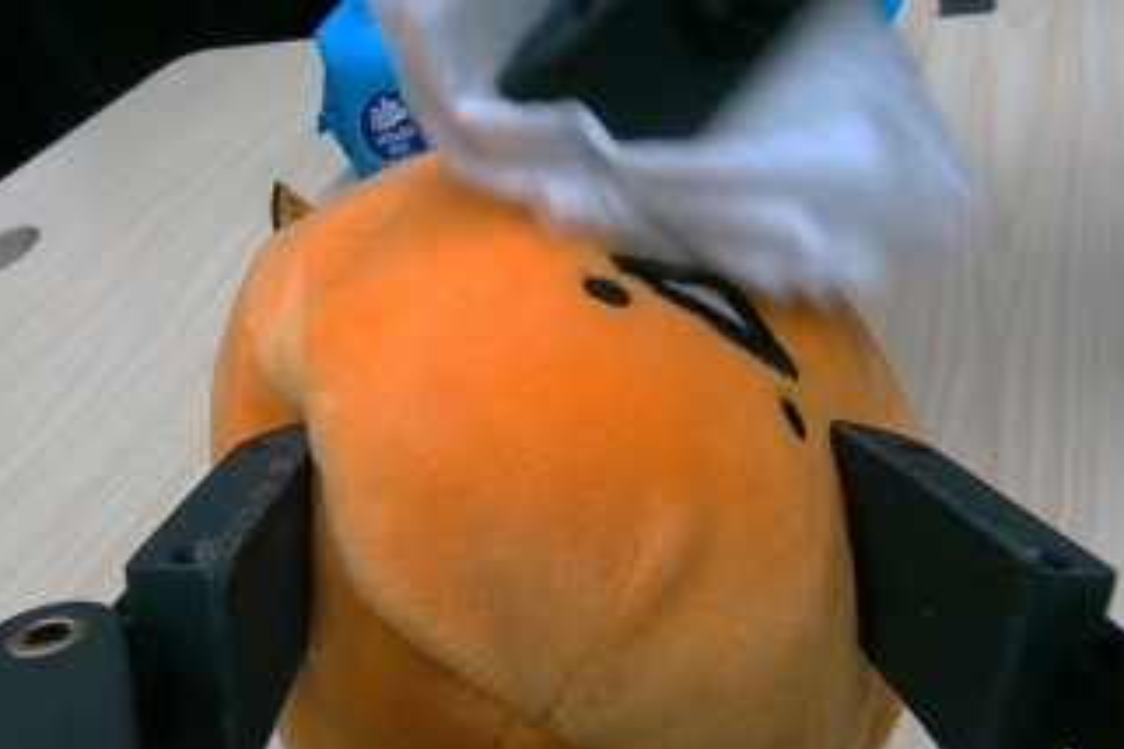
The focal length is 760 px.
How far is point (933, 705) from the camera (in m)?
0.07
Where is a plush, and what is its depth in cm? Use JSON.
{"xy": [586, 673], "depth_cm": 6.9}
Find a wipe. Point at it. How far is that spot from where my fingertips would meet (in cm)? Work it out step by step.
Where the fingertips would meet: at (572, 470), depth ≈ 11.4 cm
Wipe: at (814, 190), depth ≈ 9.4 cm
Ahead = object depth − fingertip depth = 9.4 − 11.4 = -2.0 cm
Right of the fingertips ≈ 2.8 cm
Down from the fingertips ≈ -3.6 cm
Total distance = √(ahead² + right² + down²) = √((-2.0)² + 2.8² + (-3.6)²) = 5.0 cm
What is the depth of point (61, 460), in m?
0.26
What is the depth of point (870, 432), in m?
0.09
